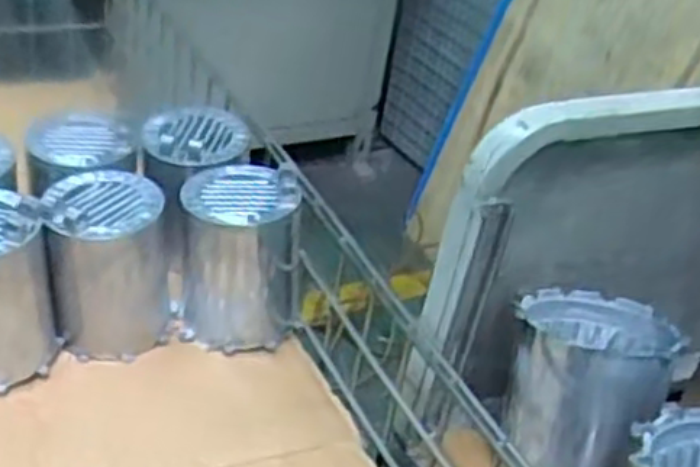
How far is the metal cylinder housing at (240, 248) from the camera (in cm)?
69.1
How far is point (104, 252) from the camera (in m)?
0.638
